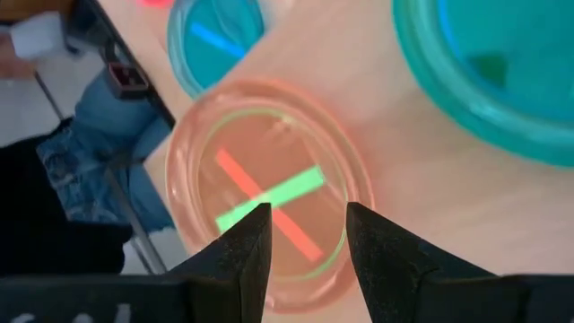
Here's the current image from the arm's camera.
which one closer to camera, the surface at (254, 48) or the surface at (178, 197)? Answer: The nearer one is the surface at (254, 48).
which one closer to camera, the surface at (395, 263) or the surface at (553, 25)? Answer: The nearer one is the surface at (395, 263).
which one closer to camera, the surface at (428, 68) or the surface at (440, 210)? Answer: The nearer one is the surface at (428, 68).
